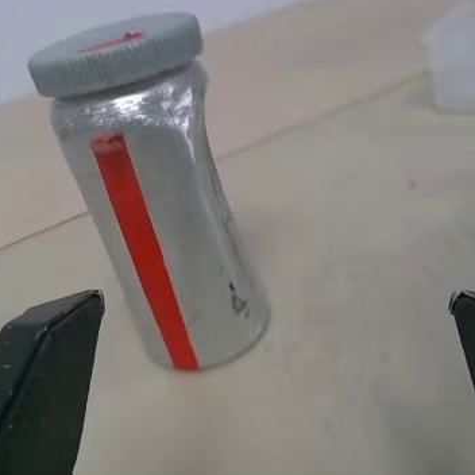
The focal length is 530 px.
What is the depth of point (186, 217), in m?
0.171
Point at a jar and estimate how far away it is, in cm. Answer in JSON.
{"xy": [161, 221], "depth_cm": 16.9}
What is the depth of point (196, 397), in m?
0.187
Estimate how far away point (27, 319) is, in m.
0.082
